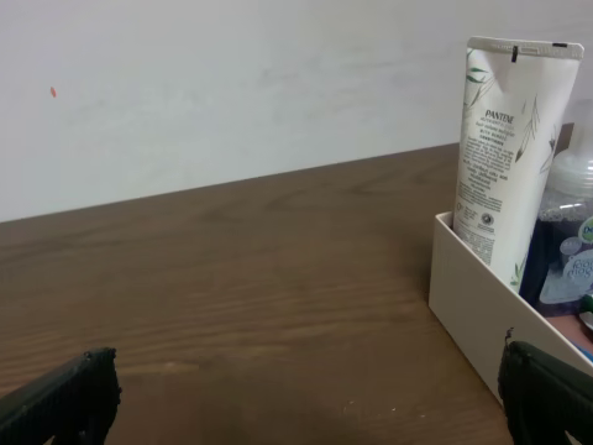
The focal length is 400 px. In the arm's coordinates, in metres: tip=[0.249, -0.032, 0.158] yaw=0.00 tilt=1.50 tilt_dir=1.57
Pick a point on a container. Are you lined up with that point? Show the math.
Container: at (461, 291)
Going straight down, the gripper lands: below the image
Gap right in the image ≈ 0.105 m
Gap up in the image ≈ 0.154 m
Image right, in the arm's axes = (cos(yaw), sin(yaw)) = (cos(0.00), sin(0.00)) = (1.000, 0.000)
Image up, in the arm's axes = (-sin(yaw), cos(yaw)) = (0.000, 1.000)
Move = gap right · image right + gap up · image up = 0.105 · (1.000, 0.000) + 0.154 · (0.000, 1.000) = (0.105, 0.154) m
Target = tip + move = (0.249, -0.032) + (0.105, 0.154) = (0.354, 0.122) m
Length of the move = √(0.105² + 0.154²) = 0.186 m
Lined up (within 0.02 m)? 0.186 ≥ 0.02, so no
